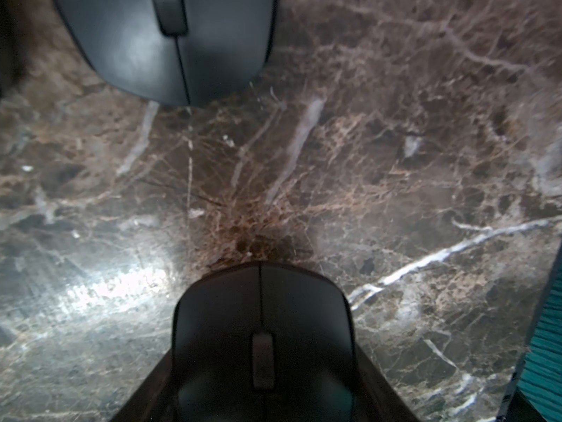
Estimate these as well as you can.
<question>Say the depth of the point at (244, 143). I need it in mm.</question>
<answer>Depth: 88 millimeters.</answer>
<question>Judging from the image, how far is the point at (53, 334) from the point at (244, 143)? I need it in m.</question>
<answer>0.114 meters or so.</answer>
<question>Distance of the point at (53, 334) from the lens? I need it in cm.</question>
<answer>The camera is 9.5 centimeters from the point at (53, 334).</answer>
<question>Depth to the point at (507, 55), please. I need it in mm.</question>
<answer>I'd estimate 102 millimeters.</answer>
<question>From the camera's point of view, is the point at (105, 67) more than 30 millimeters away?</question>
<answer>yes</answer>
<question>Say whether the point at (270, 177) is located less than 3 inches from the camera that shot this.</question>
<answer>no</answer>
